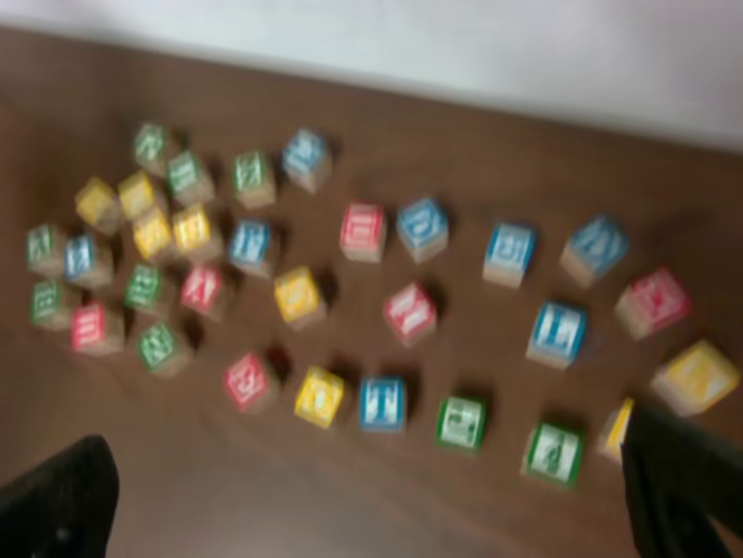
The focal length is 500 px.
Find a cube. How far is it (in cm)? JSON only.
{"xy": [559, 330], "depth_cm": 35.0}
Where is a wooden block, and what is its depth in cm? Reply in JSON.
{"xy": [410, 310], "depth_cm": 37.7}
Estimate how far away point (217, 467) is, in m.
0.400
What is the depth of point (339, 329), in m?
0.415
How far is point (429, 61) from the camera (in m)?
0.433
